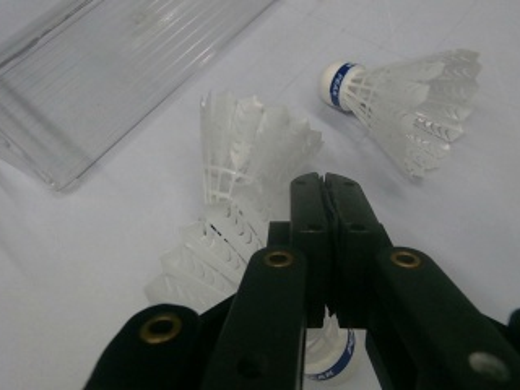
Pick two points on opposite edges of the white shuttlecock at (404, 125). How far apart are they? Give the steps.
True span ≈ 5.6 cm
Opposite edges: (398, 64), (410, 173)
Apparent span = √((410 - 398)² + (173 - 64)²) = 110 px
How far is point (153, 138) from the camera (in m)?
0.216
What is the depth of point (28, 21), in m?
0.278
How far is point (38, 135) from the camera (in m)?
0.226
